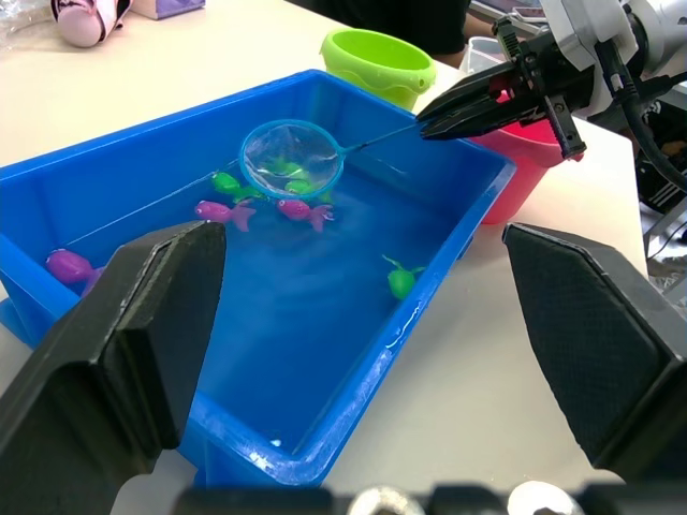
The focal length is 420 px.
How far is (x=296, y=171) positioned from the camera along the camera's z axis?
299 millimetres

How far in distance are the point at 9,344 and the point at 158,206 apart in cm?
11.1

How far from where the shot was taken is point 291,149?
0.305 m

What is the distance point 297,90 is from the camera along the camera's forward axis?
34.8 centimetres

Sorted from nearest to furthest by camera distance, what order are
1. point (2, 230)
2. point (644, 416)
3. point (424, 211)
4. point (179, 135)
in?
point (644, 416), point (2, 230), point (179, 135), point (424, 211)

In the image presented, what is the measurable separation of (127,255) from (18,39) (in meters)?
0.576

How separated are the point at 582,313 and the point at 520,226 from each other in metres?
0.026

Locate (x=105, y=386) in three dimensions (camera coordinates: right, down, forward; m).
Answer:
(-0.032, 0.018, 0.056)

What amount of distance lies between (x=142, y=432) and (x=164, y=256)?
0.090ft

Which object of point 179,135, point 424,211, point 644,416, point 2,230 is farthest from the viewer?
point 424,211

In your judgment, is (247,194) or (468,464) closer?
(468,464)

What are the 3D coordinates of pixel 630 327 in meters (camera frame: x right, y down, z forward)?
(0.041, 0.010, 0.060)

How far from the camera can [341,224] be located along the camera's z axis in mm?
325

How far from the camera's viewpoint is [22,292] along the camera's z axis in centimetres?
16.2

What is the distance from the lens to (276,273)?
274mm

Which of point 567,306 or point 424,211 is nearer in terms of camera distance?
point 567,306

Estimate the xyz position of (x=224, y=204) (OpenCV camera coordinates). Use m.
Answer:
(-0.086, -0.037, 0.305)

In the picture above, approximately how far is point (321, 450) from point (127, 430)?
8.4 centimetres

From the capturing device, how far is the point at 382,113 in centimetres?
34.4

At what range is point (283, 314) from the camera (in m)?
0.253

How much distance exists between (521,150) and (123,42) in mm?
496

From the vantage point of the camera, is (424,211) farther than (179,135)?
Yes

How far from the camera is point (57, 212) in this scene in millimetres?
218
